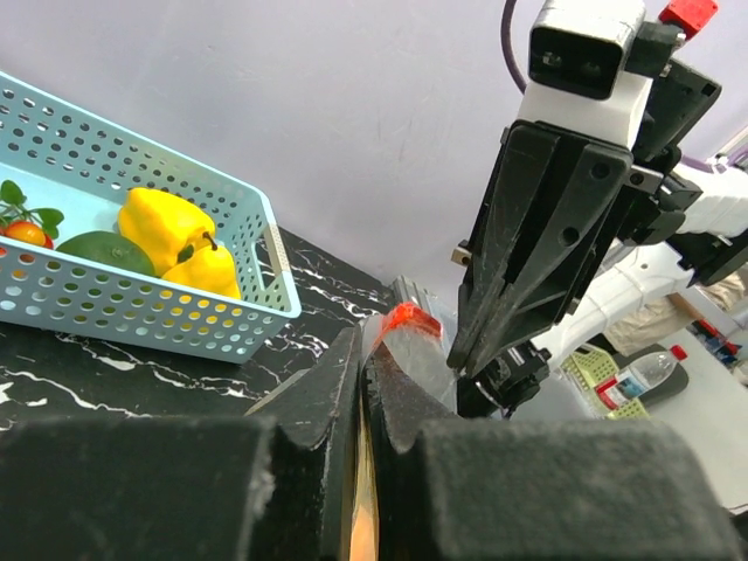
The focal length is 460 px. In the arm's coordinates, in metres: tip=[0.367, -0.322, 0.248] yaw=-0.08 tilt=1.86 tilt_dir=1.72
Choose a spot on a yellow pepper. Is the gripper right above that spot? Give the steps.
Yellow pepper: pixel (161, 222)
Going straight down, the gripper lands: below the picture
Gap right in the picture ≈ -0.112 m
Gap up in the picture ≈ 0.271 m
Picture right, in the arm's axes = (cos(yaw), sin(yaw)) = (cos(-0.08), sin(-0.08)) = (0.997, -0.080)
Picture up, in the arm's axes = (-sin(yaw), cos(yaw)) = (0.080, 0.997)
Move = gap right × picture right + gap up × picture up = -0.112 × (0.997, -0.080) + 0.271 × (0.080, 0.997) = (-0.090, 0.279) m
Goal = tip + move = (0.367, -0.322) + (-0.090, 0.279) = (0.277, -0.043) m
Length of the move = √((-0.090)² + 0.279²) = 0.293 m
Lined up (within 0.02 m)? 0.293 ≥ 0.02, so no
